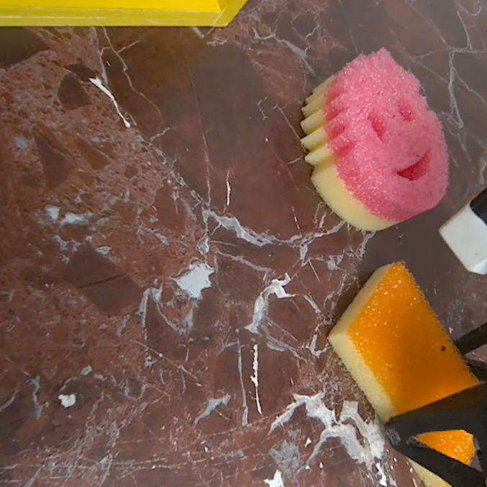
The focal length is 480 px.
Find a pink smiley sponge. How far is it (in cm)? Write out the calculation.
Pixel: (375, 136)
Edge pixels: (336, 74), (409, 218)
Apparent size = √((409 - 336)² + (218 - 74)²) = 161 px
Physical size ≈ 9.3 cm
Distance from the camera = focal length · physical size / apparent size = 480 · 9.3 / 161 = 27.7 cm
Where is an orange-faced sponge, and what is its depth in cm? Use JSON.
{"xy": [389, 340], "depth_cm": 28.2}
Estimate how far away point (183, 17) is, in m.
0.267
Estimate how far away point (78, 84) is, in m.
0.228
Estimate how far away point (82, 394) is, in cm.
19.5
